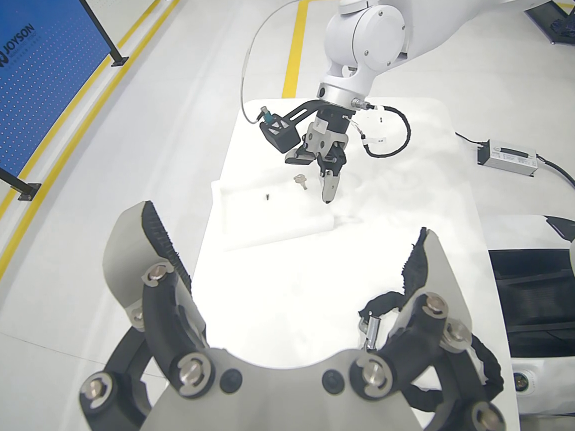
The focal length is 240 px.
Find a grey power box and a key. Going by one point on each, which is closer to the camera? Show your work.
Grey power box: pixel (509, 161), depth ≈ 118.7 cm
Key: pixel (300, 179), depth ≈ 56.7 cm
Comparison: 56.7 < 118.7
Answer: key
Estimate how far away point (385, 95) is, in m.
1.636
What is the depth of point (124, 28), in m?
2.274
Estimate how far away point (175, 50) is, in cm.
225.6
